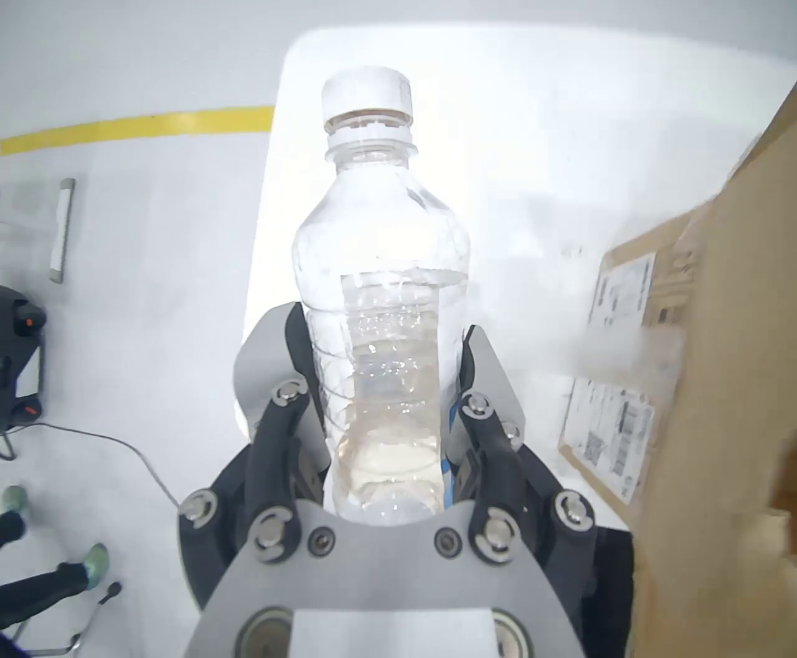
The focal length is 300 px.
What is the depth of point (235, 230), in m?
1.098
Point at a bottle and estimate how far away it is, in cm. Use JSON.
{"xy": [380, 254], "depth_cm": 8.9}
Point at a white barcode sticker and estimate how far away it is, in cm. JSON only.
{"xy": [593, 428], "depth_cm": 27.7}
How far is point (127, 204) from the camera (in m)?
1.187
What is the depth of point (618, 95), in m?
0.323
